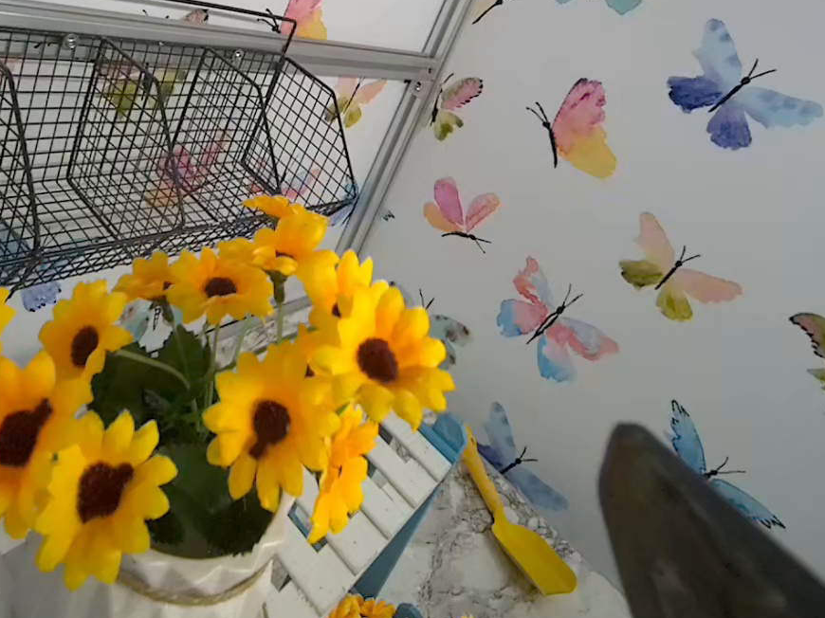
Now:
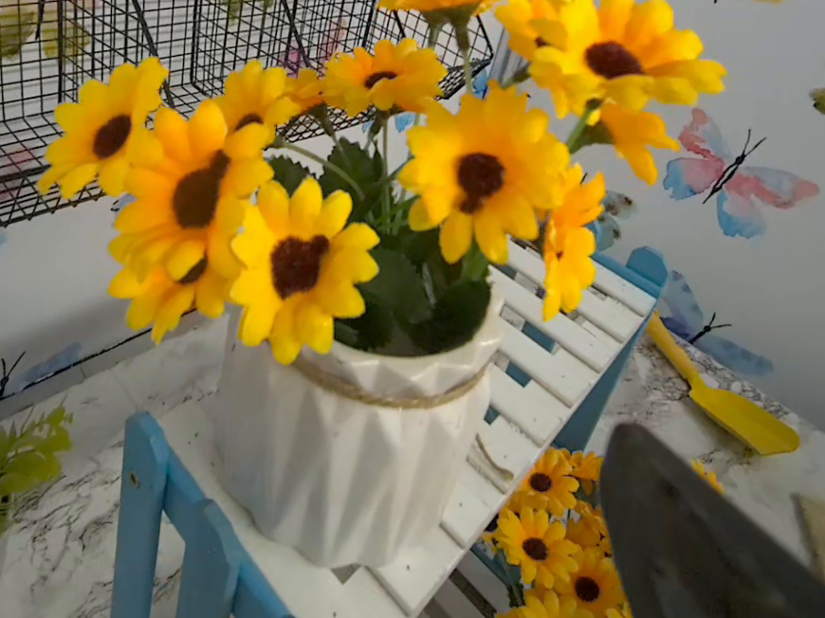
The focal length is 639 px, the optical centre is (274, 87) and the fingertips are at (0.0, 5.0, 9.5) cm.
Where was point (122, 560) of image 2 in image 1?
out of view
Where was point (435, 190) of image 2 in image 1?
[232, 432]
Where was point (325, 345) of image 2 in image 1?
[112, 574]
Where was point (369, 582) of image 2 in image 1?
out of view
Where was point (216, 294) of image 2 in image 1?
[23, 522]
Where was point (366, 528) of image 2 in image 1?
out of view
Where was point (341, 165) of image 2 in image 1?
[172, 356]
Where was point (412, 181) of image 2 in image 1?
[214, 423]
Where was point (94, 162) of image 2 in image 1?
out of view
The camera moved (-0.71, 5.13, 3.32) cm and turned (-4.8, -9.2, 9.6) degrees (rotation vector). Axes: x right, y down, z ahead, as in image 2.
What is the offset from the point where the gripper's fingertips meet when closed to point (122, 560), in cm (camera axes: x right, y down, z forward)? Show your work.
Same point in image 1: out of view, so can't triangulate
Depth ~ 24.8 cm
Right of the camera ~ -5.9 cm
Down from the camera ~ 17.2 cm
Offset = (right, down, depth) - fingertips = (-5.9, 17.2, 24.8) - (0.0, 5.0, 9.5) = (-5.9, 12.2, 15.3) cm
Is that point where the fingertips would close? no
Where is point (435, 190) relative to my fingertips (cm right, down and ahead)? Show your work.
Same point in image 1: (232, 432)
Lens distortion: small, but non-square pixels can throw off triangulation
Depth ~ 15.3 cm
Right of the camera ~ 3.8 cm
Down from the camera ~ 2.3 cm
Offset = (right, down, depth) - fingertips = (3.8, 2.3, 15.3) - (0.0, 5.0, 9.5) = (3.8, -2.7, 5.8) cm
Is that point where the fingertips would close? no
